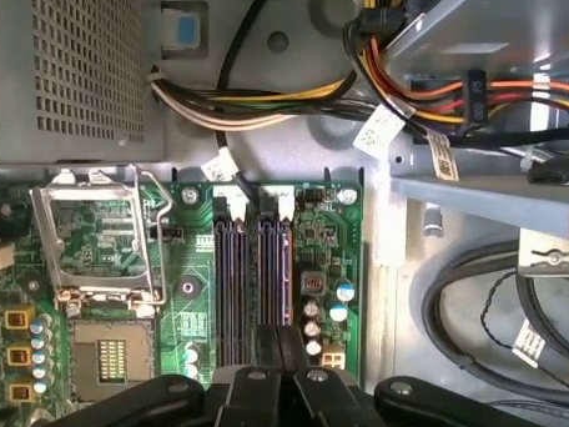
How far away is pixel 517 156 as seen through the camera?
222 mm

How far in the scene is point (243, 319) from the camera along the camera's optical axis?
0.741 feet

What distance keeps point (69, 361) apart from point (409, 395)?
17.7 centimetres

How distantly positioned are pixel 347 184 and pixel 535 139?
7.9cm

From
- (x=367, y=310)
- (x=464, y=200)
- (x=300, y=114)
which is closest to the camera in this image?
(x=464, y=200)

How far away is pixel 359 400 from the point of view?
111mm

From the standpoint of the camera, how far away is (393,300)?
24.7cm

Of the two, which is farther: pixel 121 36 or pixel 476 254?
pixel 476 254

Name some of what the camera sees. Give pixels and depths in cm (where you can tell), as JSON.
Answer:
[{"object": "cable tags", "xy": [382, 129]}, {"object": "ram", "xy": [275, 280], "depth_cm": 22.4}]

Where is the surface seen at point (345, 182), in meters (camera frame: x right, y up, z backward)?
(0.027, 0.014, -0.227)

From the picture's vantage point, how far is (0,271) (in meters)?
0.224

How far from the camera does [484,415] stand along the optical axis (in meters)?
0.104

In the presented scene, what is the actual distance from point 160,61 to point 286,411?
0.537ft

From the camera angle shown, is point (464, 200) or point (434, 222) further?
point (434, 222)

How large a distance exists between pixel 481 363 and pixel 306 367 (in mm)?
153

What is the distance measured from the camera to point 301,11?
227 millimetres

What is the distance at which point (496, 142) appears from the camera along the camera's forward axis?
0.210m

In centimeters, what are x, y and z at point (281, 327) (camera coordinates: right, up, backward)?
(-0.1, -3.9, -16.7)
